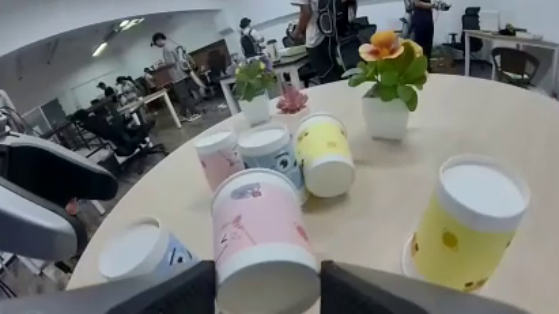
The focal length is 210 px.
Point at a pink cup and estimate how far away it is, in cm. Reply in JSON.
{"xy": [261, 242], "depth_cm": 9.1}
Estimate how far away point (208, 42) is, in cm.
477.0
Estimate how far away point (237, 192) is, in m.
0.12
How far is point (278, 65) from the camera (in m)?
1.51
